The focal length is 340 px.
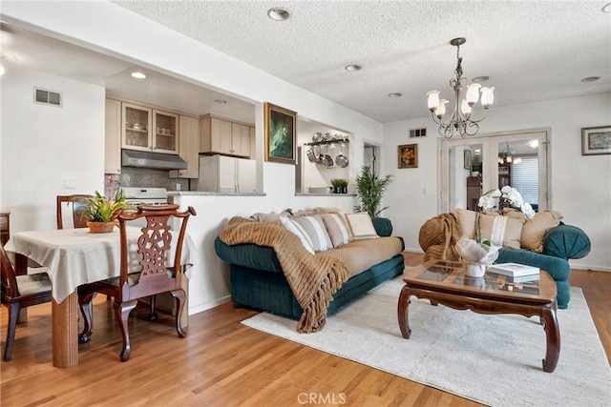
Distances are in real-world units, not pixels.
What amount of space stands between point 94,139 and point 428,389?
4.25m

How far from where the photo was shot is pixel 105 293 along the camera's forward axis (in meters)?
2.19

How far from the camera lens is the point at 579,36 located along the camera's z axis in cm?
294

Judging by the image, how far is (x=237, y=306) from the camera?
121 inches

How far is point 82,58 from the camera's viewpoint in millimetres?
3240

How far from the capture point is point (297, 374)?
1916 mm

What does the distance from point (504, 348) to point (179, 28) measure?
3405 millimetres

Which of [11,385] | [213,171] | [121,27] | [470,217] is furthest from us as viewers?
[213,171]

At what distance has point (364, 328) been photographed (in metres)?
2.55

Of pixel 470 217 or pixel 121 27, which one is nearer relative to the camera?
pixel 121 27

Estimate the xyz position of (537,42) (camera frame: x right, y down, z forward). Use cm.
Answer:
(210, -147, 305)

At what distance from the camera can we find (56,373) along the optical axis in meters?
1.93

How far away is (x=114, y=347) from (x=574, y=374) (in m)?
2.82

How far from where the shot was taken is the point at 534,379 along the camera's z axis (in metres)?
1.82

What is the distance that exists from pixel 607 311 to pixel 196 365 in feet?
11.3

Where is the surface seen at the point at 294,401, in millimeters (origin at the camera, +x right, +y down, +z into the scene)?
(-54, 983, 1660)

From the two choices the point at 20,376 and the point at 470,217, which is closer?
the point at 20,376

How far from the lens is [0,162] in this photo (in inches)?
132

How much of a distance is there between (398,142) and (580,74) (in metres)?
2.84

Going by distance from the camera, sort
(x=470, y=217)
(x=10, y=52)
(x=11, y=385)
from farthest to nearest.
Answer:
(x=470, y=217) → (x=10, y=52) → (x=11, y=385)

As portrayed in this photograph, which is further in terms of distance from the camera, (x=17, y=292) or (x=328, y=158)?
(x=328, y=158)

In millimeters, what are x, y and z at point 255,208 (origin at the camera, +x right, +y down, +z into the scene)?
(-537, 51, 3596)

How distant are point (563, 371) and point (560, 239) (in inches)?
62.6
